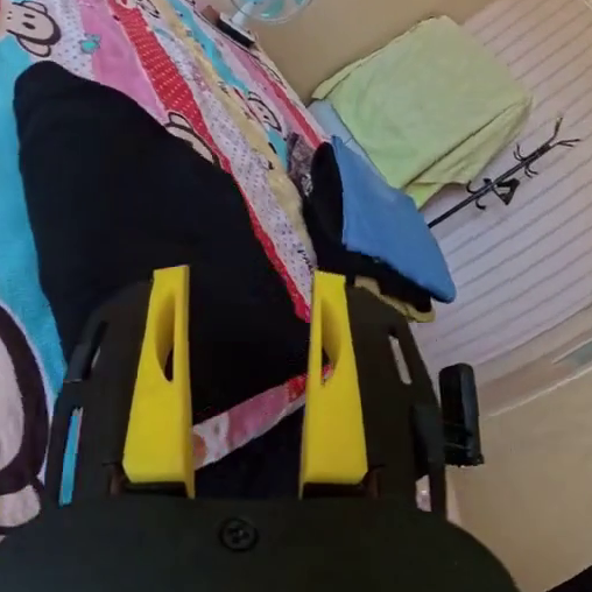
**Question:** Distance from camera to pixel <294, 5> minus distance to pixel <379, 474>: what is it in m? No need to be exact. Tell me briefly.
**Answer:** About 1.0 meters further away.

**Question:** Distance from camera to pixel <488, 305> minus distance to pixel <303, 218>: what is it in m? No need to be exact. Tell me briefly.
**Answer:** About 1.5 meters further away.

**Question:** If I'm looking through this camera, how far away is pixel <428, 177> in m? No need to be exact. Tell me briefly.
**Answer:** Estimated at 1.9 meters.

**Question:** Estimate, in the real 3D scene, the distance from pixel <386, 30> to pixel <303, 218>. (Unit: m) No need to be exact. Answer in a sentence.
**Answer:** I'd say 2.0 meters.

**Question:** What is the depth value of pixel <464, 176> in m? No need to be exact. Answer in a sentence.
**Answer:** The depth is 1.9 meters.

